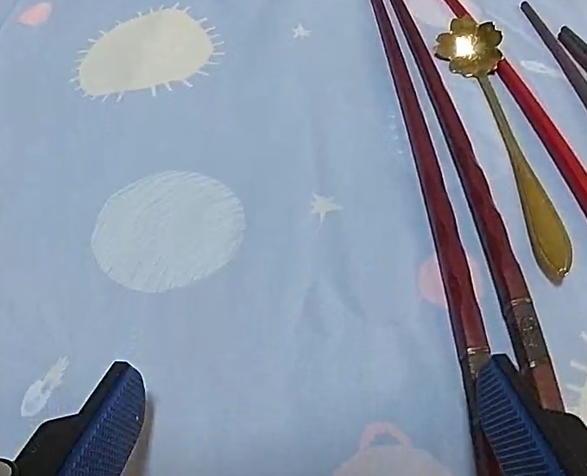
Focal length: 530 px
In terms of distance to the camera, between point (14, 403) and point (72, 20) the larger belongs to point (72, 20).
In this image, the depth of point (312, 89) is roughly 0.194 meters.
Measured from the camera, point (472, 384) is 0.125 meters away.
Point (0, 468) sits 0.073 meters from the camera.
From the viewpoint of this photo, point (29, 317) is 0.145 meters away.
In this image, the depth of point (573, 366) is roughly 0.126 meters.
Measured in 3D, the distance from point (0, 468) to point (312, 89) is 0.163 meters.
